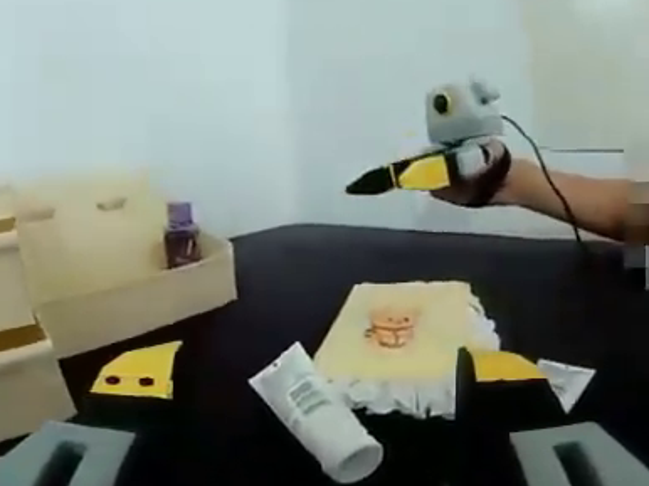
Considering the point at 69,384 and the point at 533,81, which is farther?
the point at 533,81

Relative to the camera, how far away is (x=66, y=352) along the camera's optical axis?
230 mm

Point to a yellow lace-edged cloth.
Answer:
(407, 325)

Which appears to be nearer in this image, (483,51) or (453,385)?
(453,385)

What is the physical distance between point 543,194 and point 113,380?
16.99 inches

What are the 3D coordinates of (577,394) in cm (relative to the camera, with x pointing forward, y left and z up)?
(16.7, -15.6, -10.2)

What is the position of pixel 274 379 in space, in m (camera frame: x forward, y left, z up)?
(0.213, 0.030, -0.087)

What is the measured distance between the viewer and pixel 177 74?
517mm

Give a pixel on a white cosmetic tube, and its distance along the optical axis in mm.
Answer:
[316,407], 170 mm

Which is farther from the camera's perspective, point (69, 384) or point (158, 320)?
point (158, 320)

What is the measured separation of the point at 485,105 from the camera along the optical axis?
1.092 ft

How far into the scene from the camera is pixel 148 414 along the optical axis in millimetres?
71

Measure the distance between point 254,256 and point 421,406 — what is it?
0.41m

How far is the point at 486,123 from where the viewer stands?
32.7 cm

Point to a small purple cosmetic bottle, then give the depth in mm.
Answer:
[180,234], 345 mm

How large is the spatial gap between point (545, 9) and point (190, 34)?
2.028 feet

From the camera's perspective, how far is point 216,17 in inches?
21.66

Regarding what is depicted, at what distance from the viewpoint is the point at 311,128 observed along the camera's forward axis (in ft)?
2.37

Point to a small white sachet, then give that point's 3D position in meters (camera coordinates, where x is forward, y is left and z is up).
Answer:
(567, 375), at (0.186, -0.161, -0.096)

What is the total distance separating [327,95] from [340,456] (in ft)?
2.20

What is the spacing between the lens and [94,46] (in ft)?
1.27
